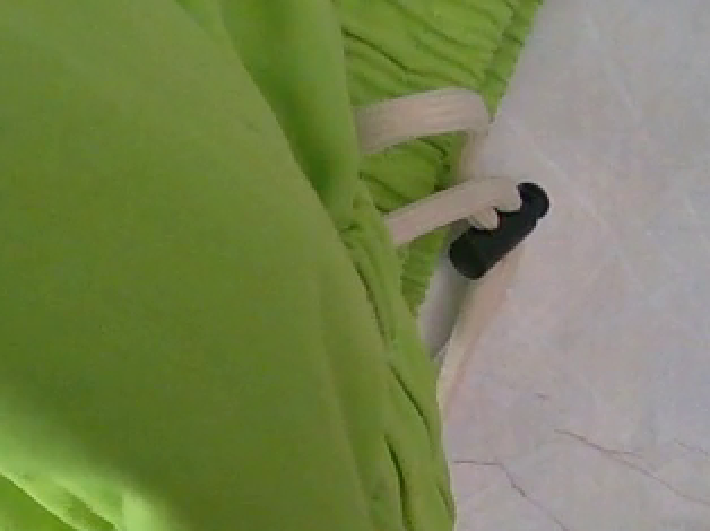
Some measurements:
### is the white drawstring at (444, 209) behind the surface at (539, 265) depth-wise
no

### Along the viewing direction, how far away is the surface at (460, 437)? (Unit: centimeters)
Maybe 19.1 centimeters.

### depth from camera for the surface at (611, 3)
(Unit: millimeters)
I'd say 193 millimeters.

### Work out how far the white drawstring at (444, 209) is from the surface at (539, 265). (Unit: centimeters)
Close to 3.9 centimeters.

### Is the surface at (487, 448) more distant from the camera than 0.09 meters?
yes

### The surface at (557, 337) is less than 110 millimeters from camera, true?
no

